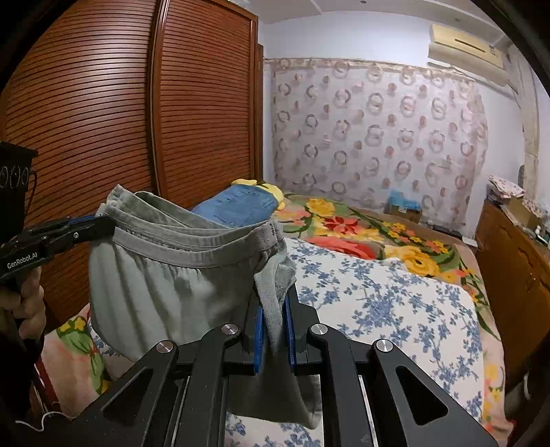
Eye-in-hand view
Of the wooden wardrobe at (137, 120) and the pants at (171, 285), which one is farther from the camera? wooden wardrobe
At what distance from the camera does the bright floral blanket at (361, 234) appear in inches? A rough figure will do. 43
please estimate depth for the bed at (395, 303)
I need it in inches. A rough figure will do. 12
